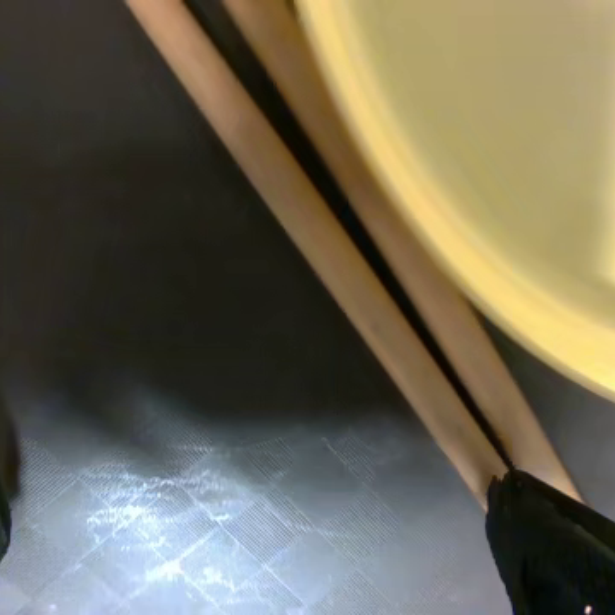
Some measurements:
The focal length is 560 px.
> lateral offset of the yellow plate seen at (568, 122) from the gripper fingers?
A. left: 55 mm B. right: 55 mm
B
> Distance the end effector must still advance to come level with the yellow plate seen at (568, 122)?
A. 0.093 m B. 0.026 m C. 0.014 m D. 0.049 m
B
